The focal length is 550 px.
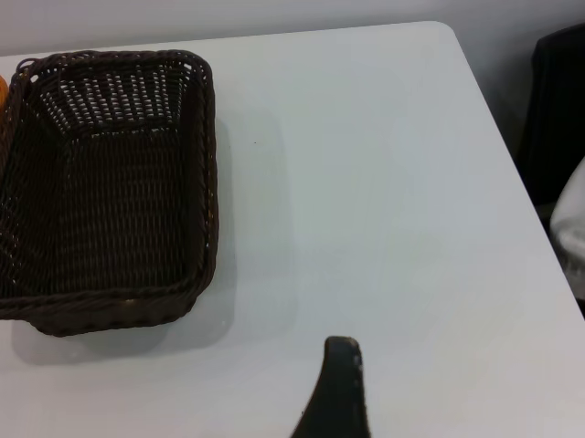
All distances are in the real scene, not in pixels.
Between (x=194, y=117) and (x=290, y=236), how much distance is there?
0.539ft

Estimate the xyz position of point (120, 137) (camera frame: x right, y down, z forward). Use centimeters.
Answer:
(-19.3, -10.0, 64.4)

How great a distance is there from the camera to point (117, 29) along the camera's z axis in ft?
2.503

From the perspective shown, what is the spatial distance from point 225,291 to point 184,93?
237 mm

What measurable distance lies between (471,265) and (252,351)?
0.223 metres

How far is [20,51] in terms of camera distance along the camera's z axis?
76.9cm

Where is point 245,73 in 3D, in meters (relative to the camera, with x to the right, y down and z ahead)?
(-0.053, -0.190, 0.701)

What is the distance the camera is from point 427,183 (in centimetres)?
59.1

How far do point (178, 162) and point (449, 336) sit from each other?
33.7 centimetres

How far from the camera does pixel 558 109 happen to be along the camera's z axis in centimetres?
90.5

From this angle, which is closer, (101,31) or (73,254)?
(73,254)

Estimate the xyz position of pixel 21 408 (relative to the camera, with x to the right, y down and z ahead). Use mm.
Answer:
(-223, 155, 470)

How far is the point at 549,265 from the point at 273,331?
10.67 inches

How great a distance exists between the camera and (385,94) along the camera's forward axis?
670 millimetres

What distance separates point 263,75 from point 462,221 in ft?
1.006

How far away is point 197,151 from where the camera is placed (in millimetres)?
522

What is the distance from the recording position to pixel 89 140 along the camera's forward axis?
64.1 cm

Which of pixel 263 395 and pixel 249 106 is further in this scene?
pixel 249 106

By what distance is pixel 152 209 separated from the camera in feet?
1.909

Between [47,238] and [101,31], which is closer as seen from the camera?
[47,238]

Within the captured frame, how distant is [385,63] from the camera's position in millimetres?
702
